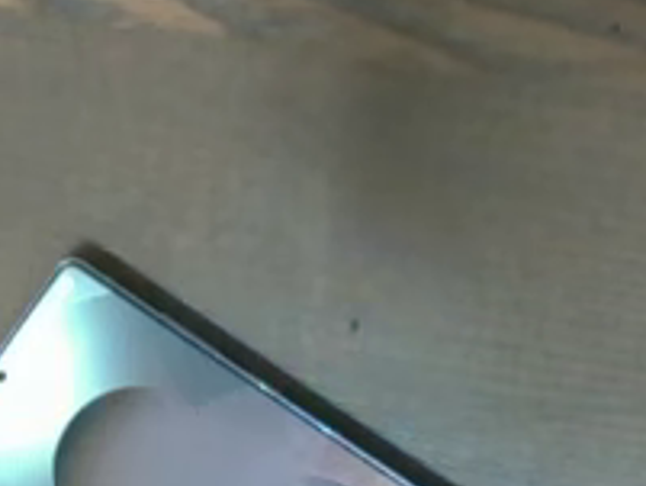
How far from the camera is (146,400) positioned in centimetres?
30.3

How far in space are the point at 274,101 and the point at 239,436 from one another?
9.9 cm

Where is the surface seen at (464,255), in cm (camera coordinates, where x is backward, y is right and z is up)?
(-30.9, 4.3, -0.4)

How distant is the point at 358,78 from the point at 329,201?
38 millimetres

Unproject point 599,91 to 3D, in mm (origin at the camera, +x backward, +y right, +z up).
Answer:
(-311, 85, 46)

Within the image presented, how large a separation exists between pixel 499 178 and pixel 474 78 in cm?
3.2

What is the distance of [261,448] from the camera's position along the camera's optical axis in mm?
299

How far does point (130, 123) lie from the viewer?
0.322 m

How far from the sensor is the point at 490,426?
302 mm

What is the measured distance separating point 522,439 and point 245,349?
0.084 meters

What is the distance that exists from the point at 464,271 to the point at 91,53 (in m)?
0.130

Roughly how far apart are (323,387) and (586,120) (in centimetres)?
11.2

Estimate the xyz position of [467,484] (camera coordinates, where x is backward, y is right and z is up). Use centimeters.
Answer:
(-30.1, 4.3, -7.0)

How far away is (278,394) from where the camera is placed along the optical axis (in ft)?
0.980

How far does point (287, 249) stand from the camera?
313 mm

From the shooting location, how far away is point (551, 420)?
0.986 ft

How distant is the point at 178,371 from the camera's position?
11.90 inches

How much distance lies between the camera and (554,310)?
304 mm
